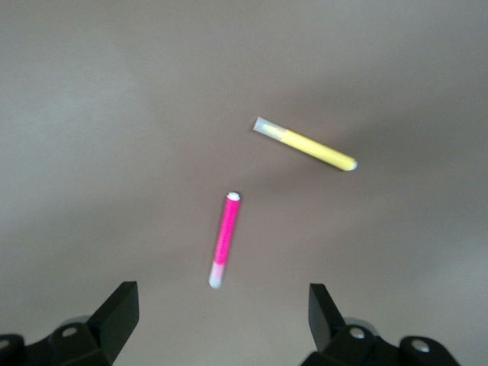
Q: Pushing the yellow pen seen at <346, 163> in a straight line until it touches the magenta-pink pen seen at <232, 198>: which way does the yellow pen seen at <346, 163> travel in the camera's view, right or left?
A: left
Q: I want to add a text label beside the yellow pen seen at <346, 163> on its side away from the gripper. Should it go to the right or left of the yellow pen seen at <346, 163>?
A: right
